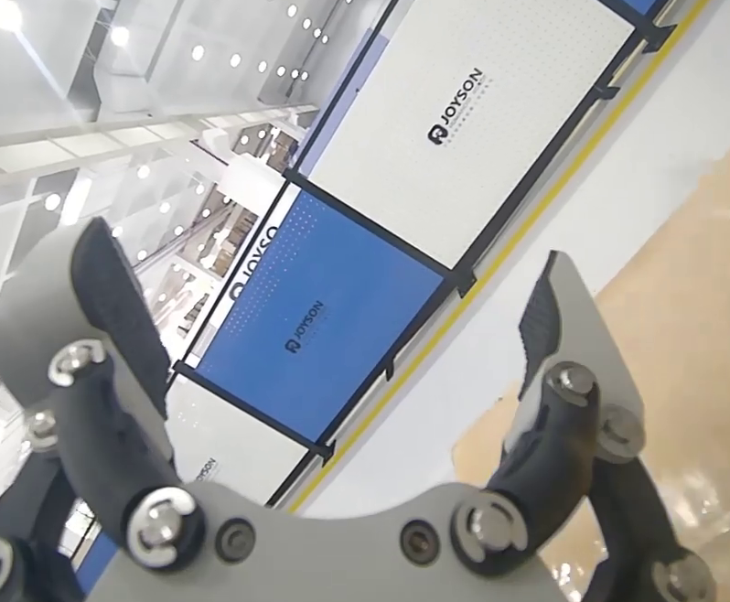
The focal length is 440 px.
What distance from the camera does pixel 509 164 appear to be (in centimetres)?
226.3

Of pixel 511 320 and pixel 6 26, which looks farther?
pixel 6 26

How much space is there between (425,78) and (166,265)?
4172 millimetres

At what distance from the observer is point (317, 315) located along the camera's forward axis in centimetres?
265.0

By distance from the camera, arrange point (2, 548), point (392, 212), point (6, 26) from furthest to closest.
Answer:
point (6, 26) → point (392, 212) → point (2, 548)

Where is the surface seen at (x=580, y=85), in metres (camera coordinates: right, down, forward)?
(1.068, -1.056, 2.093)

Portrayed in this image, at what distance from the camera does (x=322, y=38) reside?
506.3cm

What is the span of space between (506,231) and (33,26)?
4.617 metres

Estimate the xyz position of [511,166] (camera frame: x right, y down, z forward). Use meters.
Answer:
(0.766, -0.695, 2.267)

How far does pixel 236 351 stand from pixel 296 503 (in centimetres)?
110.4

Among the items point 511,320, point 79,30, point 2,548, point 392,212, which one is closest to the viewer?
point 2,548

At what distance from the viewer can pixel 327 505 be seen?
8.567 ft

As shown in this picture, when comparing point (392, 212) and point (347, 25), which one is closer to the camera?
point (392, 212)

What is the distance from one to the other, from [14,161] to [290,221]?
3.566 metres

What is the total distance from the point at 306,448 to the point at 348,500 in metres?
0.702

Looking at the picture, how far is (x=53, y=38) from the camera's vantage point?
3697mm

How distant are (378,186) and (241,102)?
411.8 centimetres

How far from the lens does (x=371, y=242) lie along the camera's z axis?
2448 millimetres

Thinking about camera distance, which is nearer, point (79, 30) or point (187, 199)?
point (79, 30)

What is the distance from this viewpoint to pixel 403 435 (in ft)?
7.453

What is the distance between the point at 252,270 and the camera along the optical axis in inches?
99.58

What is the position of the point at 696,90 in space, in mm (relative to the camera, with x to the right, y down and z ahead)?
(1240, -776, 1574)

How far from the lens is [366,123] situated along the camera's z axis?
217.3 centimetres
